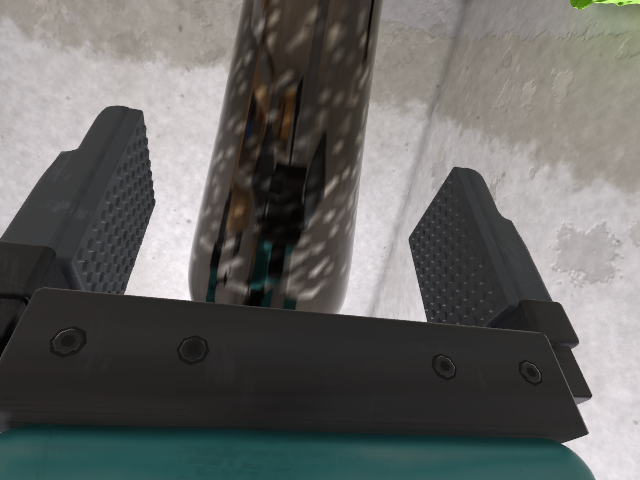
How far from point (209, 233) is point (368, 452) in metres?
0.141

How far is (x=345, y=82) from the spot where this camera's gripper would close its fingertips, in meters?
0.054

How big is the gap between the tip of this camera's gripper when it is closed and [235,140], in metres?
0.050

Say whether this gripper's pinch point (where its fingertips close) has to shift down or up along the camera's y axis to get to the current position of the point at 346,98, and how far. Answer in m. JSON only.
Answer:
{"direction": "up", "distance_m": 0.039}

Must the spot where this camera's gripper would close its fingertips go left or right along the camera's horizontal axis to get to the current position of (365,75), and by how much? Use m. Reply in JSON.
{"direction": "right", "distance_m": 0.026}

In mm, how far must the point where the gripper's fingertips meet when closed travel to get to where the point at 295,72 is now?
49

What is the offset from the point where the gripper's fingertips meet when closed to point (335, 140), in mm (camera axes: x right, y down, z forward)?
(14, -23, 32)

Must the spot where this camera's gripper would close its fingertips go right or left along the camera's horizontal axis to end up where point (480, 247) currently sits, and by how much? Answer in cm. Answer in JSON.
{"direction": "right", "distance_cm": 5.1}

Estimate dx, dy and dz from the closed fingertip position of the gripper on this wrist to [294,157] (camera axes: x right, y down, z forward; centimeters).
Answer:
(-0.3, -1.5, 2.8)

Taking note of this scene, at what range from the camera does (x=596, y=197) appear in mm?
1005

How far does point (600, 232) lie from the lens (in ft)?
3.224

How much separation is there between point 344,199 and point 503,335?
0.111m

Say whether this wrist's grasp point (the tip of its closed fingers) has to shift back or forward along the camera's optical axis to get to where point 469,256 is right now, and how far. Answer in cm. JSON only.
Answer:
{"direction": "back", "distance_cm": 2.1}

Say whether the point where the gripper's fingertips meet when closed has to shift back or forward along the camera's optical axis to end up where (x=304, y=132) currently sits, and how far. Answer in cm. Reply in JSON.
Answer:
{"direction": "forward", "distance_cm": 2.6}

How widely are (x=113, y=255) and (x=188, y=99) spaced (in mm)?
1898

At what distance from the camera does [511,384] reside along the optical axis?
0.229 feet

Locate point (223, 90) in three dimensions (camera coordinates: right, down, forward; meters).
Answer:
(-0.448, -0.695, 1.791)

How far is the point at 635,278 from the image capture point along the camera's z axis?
0.884 metres

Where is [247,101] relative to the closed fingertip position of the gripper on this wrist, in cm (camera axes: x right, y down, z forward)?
(-2.2, -3.8, 2.7)

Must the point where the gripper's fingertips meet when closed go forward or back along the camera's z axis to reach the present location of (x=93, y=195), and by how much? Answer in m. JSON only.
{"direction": "back", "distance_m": 0.046}
